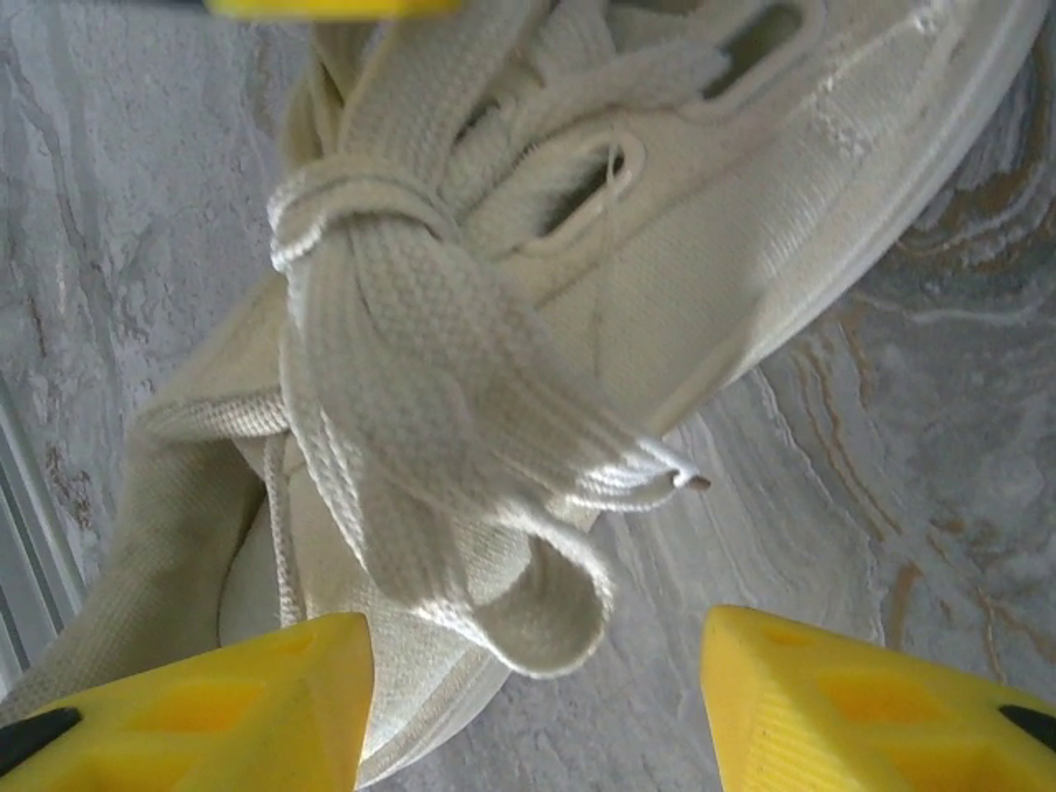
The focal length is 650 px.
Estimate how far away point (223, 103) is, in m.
0.21
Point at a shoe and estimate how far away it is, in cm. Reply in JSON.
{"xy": [555, 215], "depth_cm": 9.7}
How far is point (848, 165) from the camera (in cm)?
9.4
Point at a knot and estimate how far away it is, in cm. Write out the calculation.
Pixel: (339, 188)
Edges: (269, 221), (431, 188)
Size in the image = sqrt((431 - 269)^2 + (221 - 188)^2) = 165 px
Actual size: about 2.2 cm
Distance = focal length * actual size / size in the image = 650 * 2.2 / 165 = 8.7 cm
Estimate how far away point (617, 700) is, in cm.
15.3
